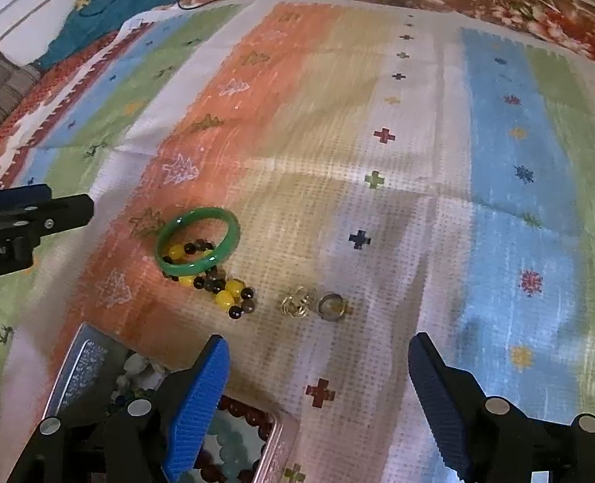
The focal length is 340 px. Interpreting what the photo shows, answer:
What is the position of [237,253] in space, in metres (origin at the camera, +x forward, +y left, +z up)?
(0.261, 0.047, -0.009)

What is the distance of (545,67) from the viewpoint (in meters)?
0.359

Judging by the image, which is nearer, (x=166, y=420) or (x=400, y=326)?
(x=166, y=420)

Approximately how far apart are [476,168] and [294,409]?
251mm

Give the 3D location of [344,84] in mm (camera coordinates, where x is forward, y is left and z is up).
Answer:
(349, -51, 179)

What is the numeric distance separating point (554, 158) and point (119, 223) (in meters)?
0.448

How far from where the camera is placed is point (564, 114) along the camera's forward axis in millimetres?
303

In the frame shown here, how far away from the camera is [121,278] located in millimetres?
261

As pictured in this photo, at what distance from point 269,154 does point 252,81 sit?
0.448 ft

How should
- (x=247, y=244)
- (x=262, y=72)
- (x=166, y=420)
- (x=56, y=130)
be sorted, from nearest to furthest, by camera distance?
(x=166, y=420), (x=247, y=244), (x=262, y=72), (x=56, y=130)

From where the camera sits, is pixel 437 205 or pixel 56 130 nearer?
pixel 437 205

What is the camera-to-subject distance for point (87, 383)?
179 mm

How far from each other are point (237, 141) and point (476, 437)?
0.318 m

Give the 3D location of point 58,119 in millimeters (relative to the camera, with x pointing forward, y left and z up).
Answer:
(439, 413, 213)

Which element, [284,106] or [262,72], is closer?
[284,106]

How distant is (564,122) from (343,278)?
34.7 cm

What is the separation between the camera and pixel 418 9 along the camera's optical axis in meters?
0.465

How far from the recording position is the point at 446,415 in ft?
0.248

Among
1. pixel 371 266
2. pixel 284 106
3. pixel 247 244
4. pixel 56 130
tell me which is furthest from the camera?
pixel 56 130

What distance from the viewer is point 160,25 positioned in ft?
1.830

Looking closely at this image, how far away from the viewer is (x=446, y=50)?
378 mm

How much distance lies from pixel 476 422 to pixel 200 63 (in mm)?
500

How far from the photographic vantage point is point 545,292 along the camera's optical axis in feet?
0.674
